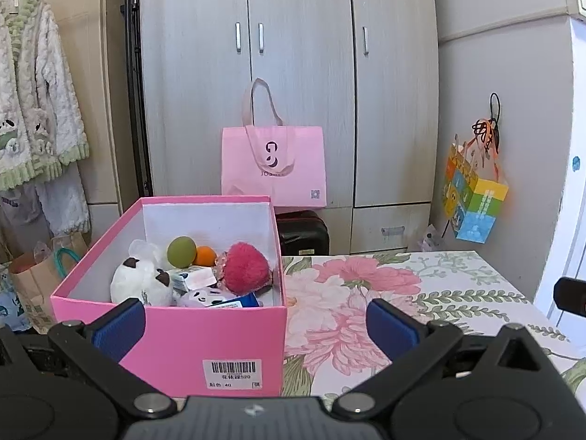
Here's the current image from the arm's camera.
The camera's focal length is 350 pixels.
Query: Tap the cream-and-green fleece robe @ column 6, row 96 on its side farthest from the fuzzy magenta plush ball @ column 247, row 266. Does it scoot right or left as the camera sees it?
Result: Right.
Query: If a radar at the camera scanned the scene, which of the cream-and-green fleece robe @ column 6, row 96 or the small orange ball @ column 204, row 254 would give the shorter echo delay?
Result: The small orange ball.
Query: If a robot used the cream-and-green fleece robe @ column 6, row 96's position as its estimate of where the fuzzy magenta plush ball @ column 247, row 266 is, which way would that estimate be off in the image, right or left?
Result: Left.
Query: To keep the small orange ball @ column 204, row 254 in the shot while discarding one half, left or right, which half goes?
Result: Right.
